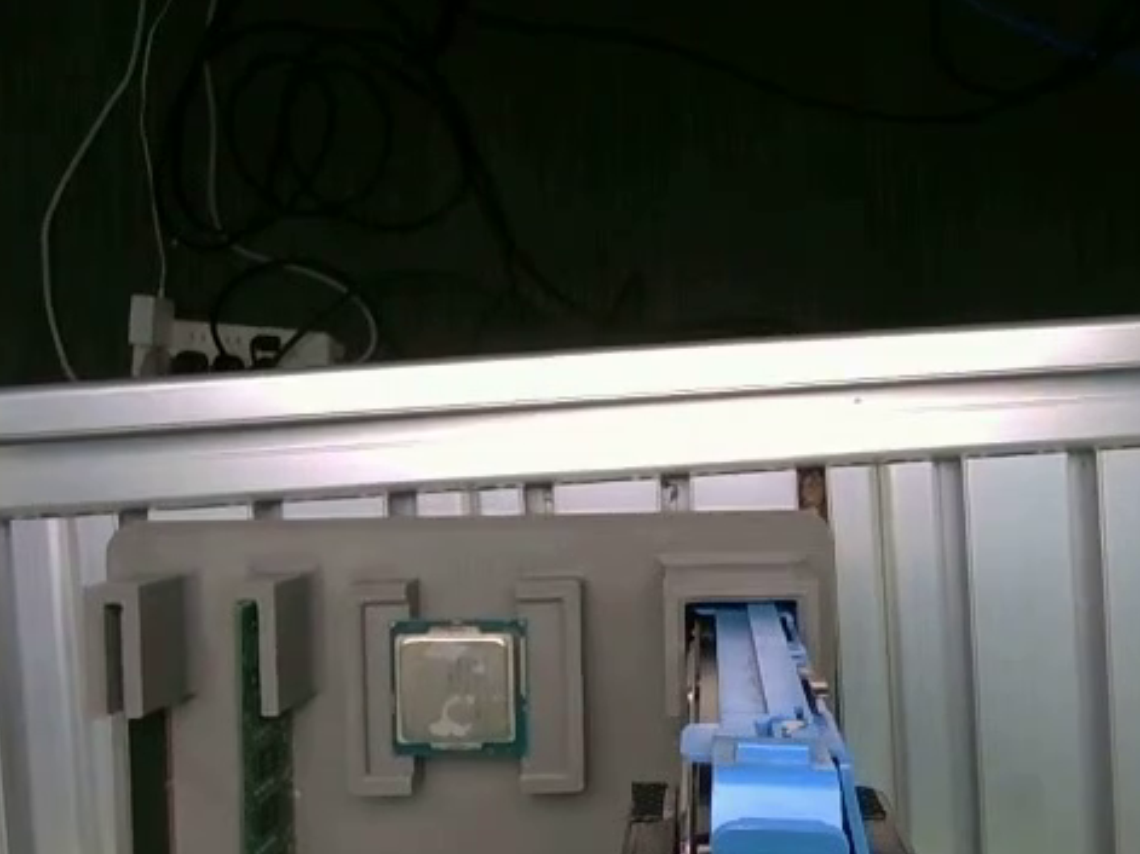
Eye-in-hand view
1. Compared with panning right, does panning the camera left carry more or less chance of the disk blocking the middle of the view?
(a) less (b) more
(a)
2. Which way should a virtual pan shift the view, left or right, so that the disk drifts toward the centre?
(a) left (b) right
(b)
3. Which would a tape measure from the camera show a bigger reading for, the processor chip at (456, 690) or the disk?
(a) the processor chip (b) the disk
(a)
4. By the rule that equal-sized things look smaller with distance, which of two equal-sized objects at these positions would seem smallest, the disk or the processor chip at (456, 690)?
(a) the disk (b) the processor chip
(b)
